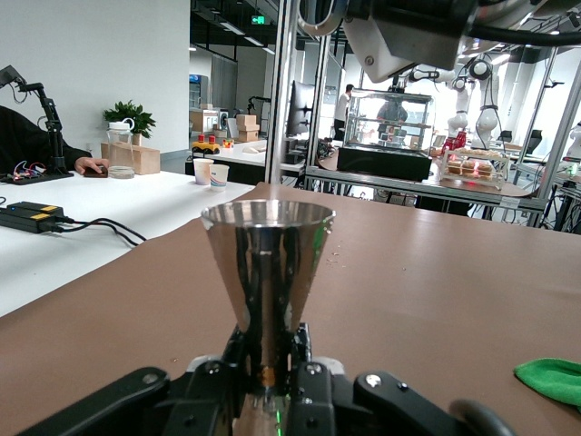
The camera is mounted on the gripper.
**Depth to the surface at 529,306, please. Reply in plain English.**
Estimated at 0.626 meters.

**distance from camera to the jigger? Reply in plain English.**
Roughly 0.108 meters from the viewpoint.

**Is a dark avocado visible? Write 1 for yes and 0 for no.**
0

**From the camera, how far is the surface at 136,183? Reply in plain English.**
It's roughly 1.224 meters from the lens.

